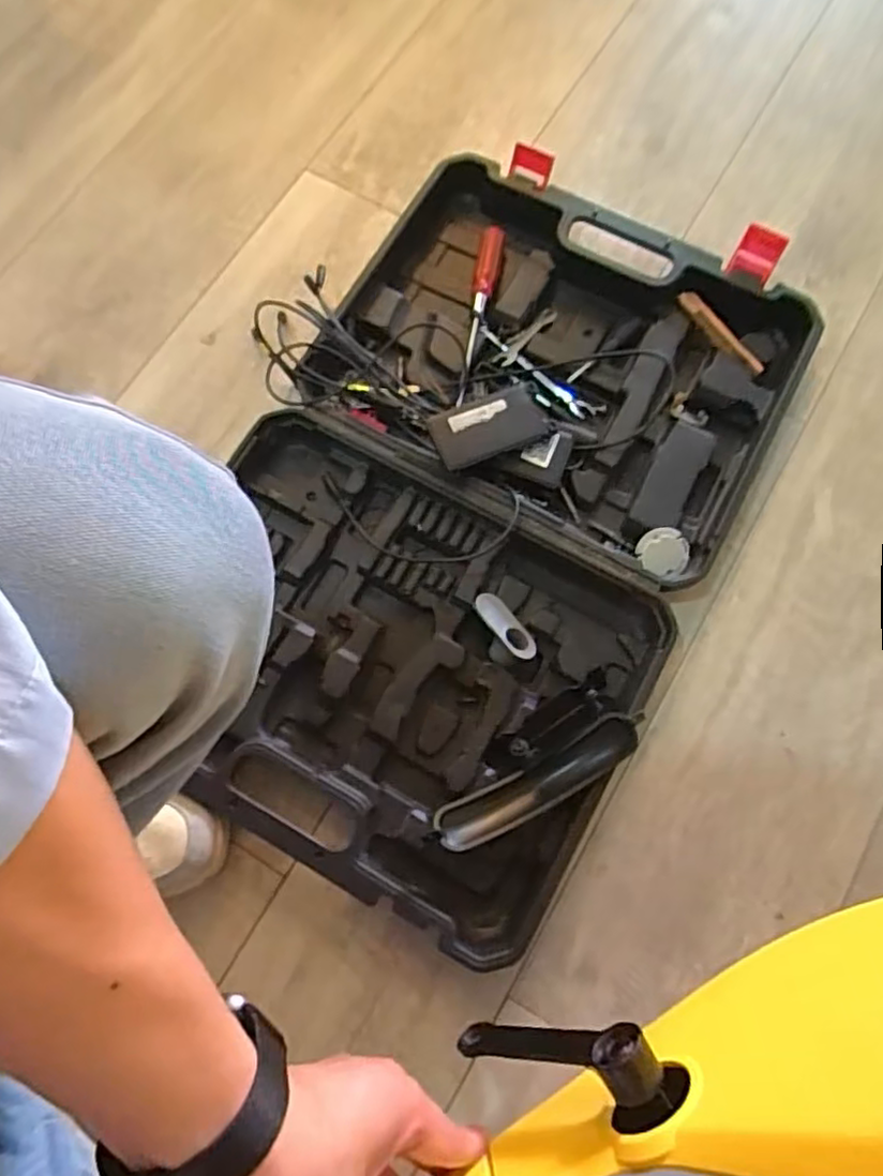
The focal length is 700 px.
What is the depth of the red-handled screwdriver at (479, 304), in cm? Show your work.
Edge pixels: (495, 226), (460, 405)
Real span parallel to the image plane ≈ 18.0 cm
Span in the image = √((495 − 460)² + (405 − 226)²) = 182 px
Distance from the camera = focal length × real span ÷ span in the image = 700 × 18.0 ÷ 182 = 69.2 cm
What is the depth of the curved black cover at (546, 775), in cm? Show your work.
Edge pixels: (438, 843), (637, 731)
Real span parallel to the image plane ≈ 18.3 cm
Span in the image = √((637 − 438)² + (843 − 731)²) = 228 px
Distance from the camera = focal length × real span ÷ span in the image = 700 × 18.3 ÷ 228 = 56.2 cm
